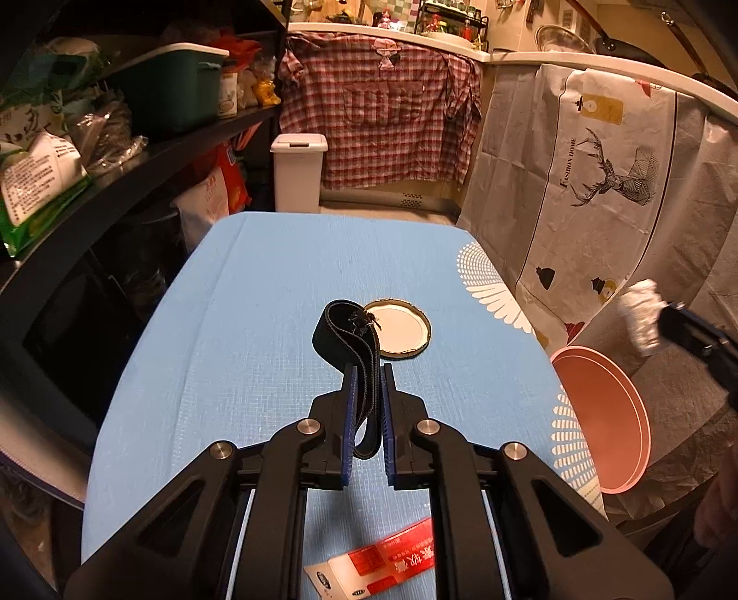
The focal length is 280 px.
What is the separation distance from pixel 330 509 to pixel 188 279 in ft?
1.002

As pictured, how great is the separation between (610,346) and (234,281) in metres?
0.624

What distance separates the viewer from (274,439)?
2.80 inches

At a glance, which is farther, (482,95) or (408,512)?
(482,95)

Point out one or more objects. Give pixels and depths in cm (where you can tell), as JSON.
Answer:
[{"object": "black strap", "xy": [346, 329], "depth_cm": 13.3}, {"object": "jar lid", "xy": [400, 329], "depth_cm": 29.7}, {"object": "tabletop", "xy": [258, 323], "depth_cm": 27.7}, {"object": "hanging shirt", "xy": [382, 129], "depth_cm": 98.9}, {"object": "red-and-white packet", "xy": [378, 560]}]

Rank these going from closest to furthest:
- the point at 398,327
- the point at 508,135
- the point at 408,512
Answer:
1. the point at 408,512
2. the point at 398,327
3. the point at 508,135

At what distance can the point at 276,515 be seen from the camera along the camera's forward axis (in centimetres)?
4.6

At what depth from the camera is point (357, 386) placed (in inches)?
4.57

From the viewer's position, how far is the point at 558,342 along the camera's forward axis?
23.26 inches

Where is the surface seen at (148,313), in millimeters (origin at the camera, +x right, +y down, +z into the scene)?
(-378, 21, 379)

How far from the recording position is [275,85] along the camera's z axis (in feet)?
2.638

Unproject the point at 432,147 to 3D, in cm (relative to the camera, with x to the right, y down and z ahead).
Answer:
(26.2, -63.5, 103.9)

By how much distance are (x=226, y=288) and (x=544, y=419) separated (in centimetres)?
38.0

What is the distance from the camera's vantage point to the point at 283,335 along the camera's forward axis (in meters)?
0.271

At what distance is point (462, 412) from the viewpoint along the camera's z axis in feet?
0.765

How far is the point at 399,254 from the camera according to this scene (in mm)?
415

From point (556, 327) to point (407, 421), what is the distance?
69.2cm
